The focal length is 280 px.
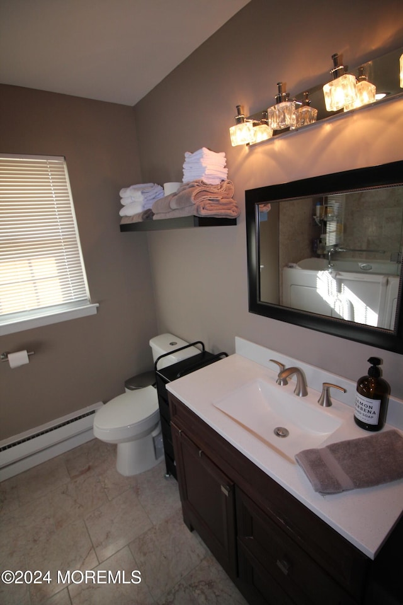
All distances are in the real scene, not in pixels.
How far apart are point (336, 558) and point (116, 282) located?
6.62ft

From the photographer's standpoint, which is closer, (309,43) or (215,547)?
(309,43)

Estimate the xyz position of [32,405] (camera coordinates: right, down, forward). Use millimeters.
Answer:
(-1219, 742, 2051)

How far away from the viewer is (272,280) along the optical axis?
1336 mm

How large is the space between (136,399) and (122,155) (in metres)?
1.79

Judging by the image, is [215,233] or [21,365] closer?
[215,233]

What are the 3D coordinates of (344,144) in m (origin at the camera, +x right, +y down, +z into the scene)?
(0.48, -0.53, 0.96)

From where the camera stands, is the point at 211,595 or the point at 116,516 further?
the point at 116,516

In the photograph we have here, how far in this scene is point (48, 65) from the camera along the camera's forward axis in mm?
1492

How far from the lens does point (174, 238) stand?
2010 mm

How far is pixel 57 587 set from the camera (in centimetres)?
137

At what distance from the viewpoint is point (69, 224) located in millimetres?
2025

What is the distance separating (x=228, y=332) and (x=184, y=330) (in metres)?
0.54

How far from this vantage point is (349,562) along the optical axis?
0.69 m

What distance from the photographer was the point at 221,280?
1.65 meters

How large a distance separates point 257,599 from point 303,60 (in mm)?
2048

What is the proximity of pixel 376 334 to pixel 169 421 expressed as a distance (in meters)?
1.21

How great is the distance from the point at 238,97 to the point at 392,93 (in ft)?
2.30

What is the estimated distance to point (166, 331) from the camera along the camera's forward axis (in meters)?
2.43

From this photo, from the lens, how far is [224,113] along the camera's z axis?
138 cm

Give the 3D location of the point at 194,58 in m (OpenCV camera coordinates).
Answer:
(-0.03, -1.26, 1.47)

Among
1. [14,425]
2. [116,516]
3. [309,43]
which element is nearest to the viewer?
[309,43]

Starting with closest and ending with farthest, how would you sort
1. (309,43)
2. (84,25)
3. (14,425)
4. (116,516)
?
1. (309,43)
2. (84,25)
3. (116,516)
4. (14,425)
